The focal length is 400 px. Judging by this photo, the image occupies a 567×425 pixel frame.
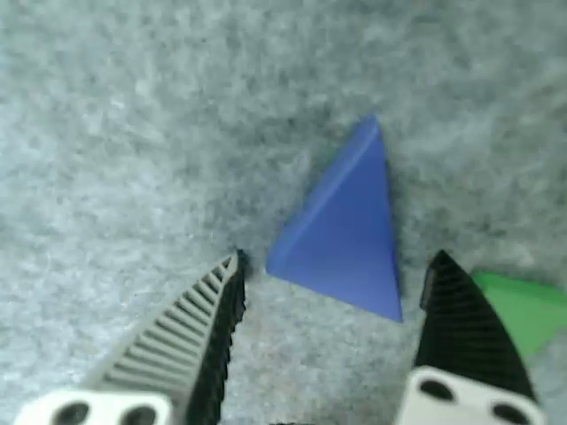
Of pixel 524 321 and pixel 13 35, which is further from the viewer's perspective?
pixel 524 321

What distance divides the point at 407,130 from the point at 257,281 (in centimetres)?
6.4

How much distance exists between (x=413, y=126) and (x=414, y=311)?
0.07m

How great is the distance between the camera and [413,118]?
101 mm

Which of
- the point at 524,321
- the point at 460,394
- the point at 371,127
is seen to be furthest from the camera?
the point at 524,321

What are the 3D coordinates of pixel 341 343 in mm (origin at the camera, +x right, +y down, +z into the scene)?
(21, 47, 147)

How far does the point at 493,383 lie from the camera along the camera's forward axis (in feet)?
0.26

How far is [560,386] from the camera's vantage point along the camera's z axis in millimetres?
165

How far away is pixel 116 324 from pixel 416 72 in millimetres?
121

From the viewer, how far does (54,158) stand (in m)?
0.10

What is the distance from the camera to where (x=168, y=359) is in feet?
0.28

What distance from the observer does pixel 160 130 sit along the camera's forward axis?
100 mm

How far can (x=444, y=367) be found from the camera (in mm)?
82

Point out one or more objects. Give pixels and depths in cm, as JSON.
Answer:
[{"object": "dark blue triangle", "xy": [341, 230], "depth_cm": 11.1}, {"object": "green square", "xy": [522, 311], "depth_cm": 13.0}]

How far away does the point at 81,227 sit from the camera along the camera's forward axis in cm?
11.5

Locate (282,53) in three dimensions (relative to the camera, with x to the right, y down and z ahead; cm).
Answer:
(0.0, -3.7, 9.1)

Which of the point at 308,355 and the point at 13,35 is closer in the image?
the point at 13,35

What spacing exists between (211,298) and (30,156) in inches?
2.31
